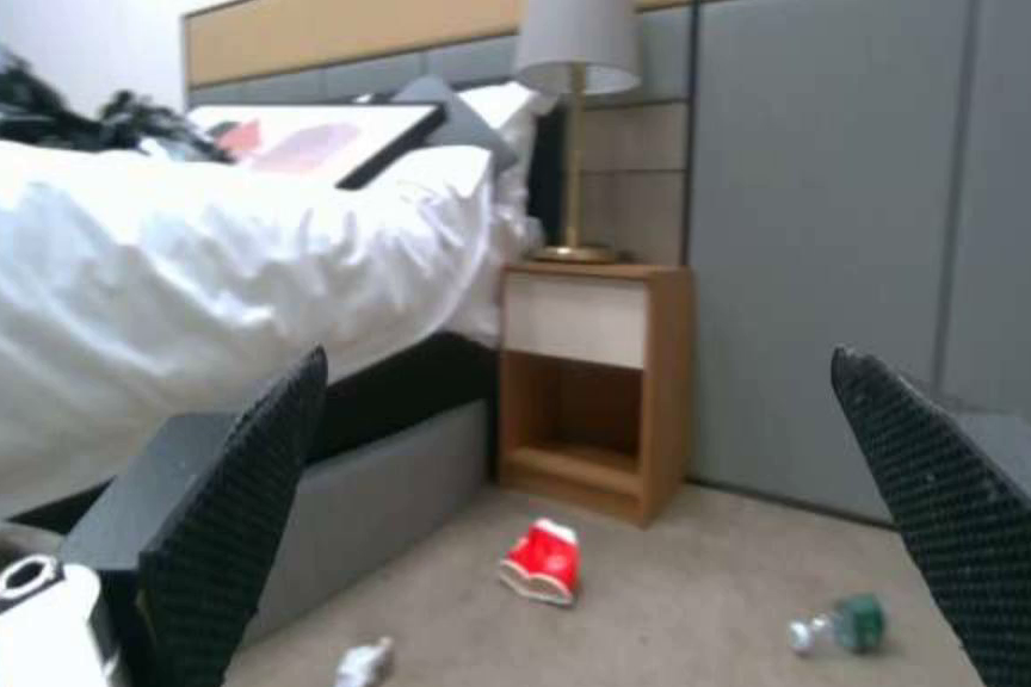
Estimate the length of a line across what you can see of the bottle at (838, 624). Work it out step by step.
Real span ≈ 14.5 cm
Endpoints: (788, 627), (884, 623)
Span in the image = sqrt((884 - 788)^2 + (627 - 623)^2) = 96 px
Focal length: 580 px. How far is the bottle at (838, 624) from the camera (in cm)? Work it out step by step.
Distance from the camera = focal length * real span / span in the image = 580 * 14.5 / 96 = 87.6 cm
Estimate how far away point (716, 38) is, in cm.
134.6
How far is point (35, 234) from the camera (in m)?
0.596
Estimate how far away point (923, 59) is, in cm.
112.8
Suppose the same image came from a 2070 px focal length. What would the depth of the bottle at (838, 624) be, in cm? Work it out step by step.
Distance from the camera = focal length * real span / span in the image = 2070 * 14.5 / 96 = 312.7 cm
